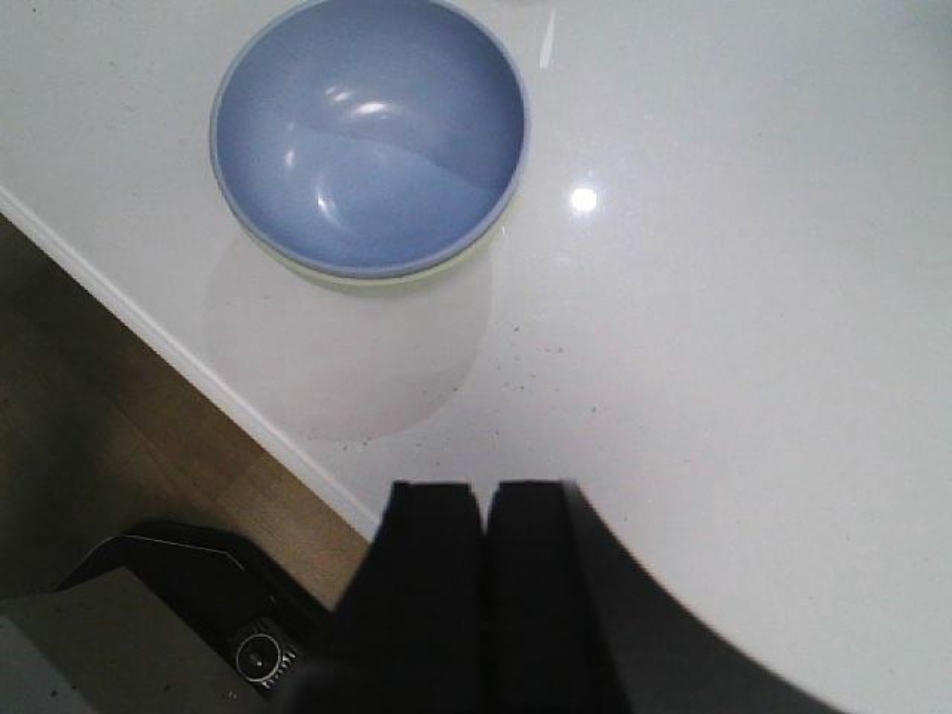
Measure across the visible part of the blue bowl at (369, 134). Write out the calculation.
Actual span ≈ 13.1 cm
Opposite edges: (211, 140), (524, 140)
Span in the image = 524 − 211 = 313 px
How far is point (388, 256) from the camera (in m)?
0.348
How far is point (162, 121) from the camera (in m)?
0.391
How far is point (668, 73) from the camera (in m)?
0.412
